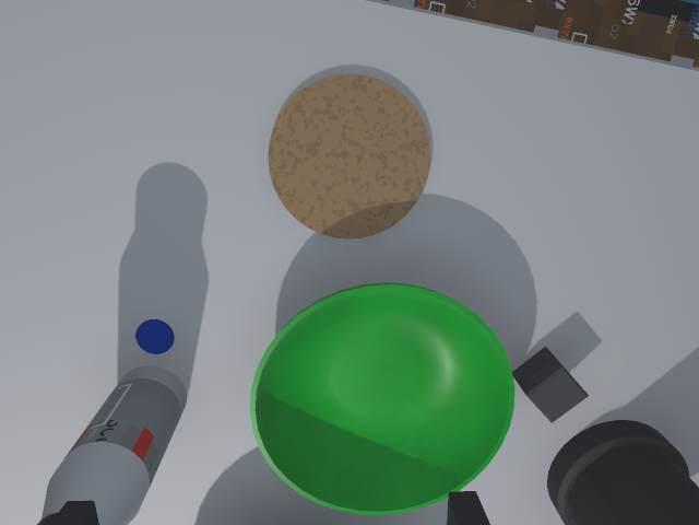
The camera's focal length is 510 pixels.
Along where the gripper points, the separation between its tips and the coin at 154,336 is 172 mm.
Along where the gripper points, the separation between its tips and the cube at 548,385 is 155 mm.
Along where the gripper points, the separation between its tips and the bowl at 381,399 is 175 mm.
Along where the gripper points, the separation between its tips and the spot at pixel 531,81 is 181 mm.
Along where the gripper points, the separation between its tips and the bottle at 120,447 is 100 mm.
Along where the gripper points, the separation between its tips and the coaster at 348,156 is 174 mm.
